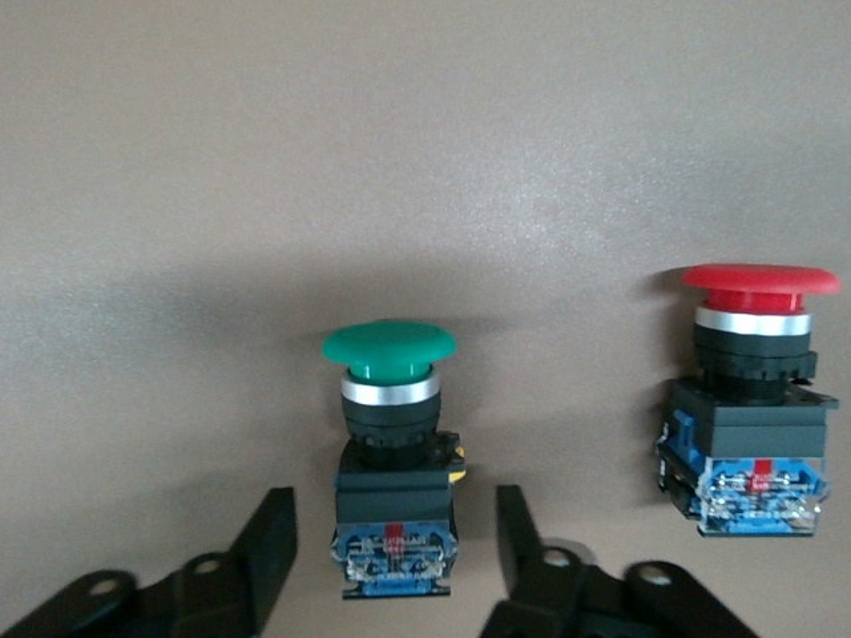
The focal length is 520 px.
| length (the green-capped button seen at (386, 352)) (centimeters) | 3.6 |
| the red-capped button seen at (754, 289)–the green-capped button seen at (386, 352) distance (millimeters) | 99 |
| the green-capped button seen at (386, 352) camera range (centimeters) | 13.9 |
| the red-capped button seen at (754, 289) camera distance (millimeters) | 134 |
